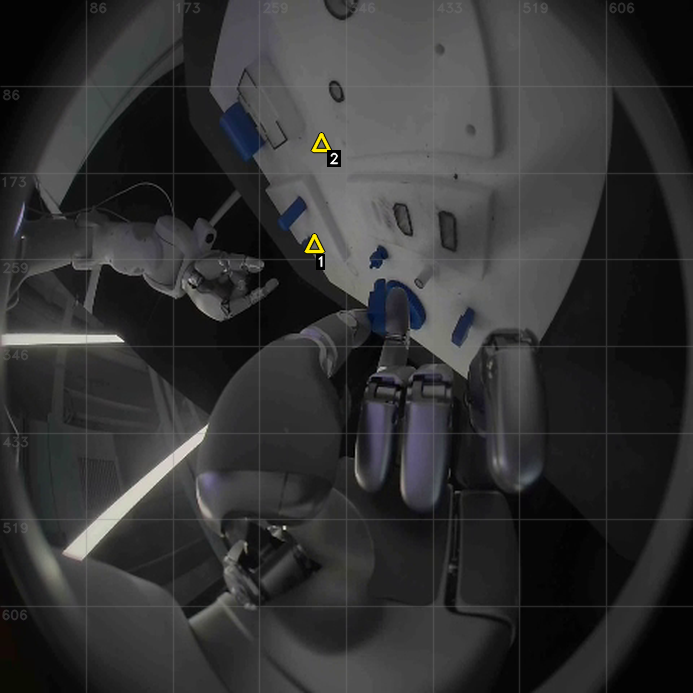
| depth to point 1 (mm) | 295 |
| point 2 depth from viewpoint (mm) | 138 |
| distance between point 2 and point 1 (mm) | 161 |
